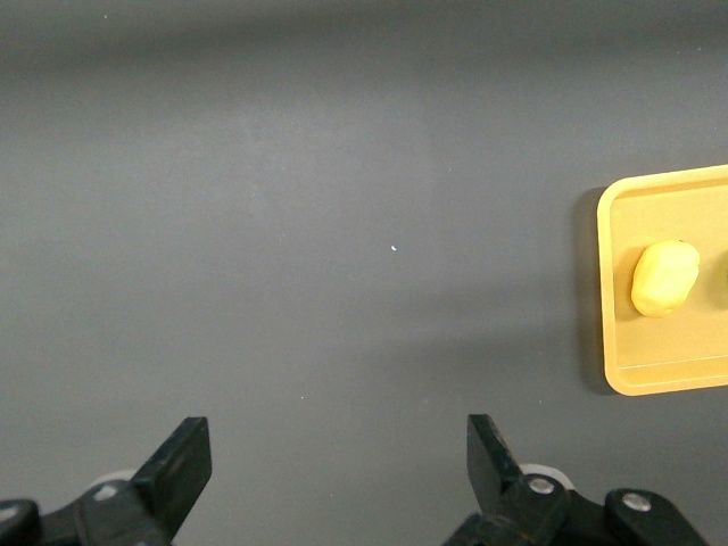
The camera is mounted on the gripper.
Question: How far off is pixel (315,389) from whoever took this picture?
Answer: 57.0 cm

Question: Camera-to-pixel (46,40) range?
Answer: 50.8 cm

Question: For my depth test, please say which of pixel (667,18) and pixel (54,395) is the farther object.
Answer: pixel (54,395)

Question: Is pixel (59,21) more remote from the camera than pixel (622,529)?
Answer: yes

Question: How far is pixel (315,389) located from pixel (667,18)?
Answer: 60.1 cm

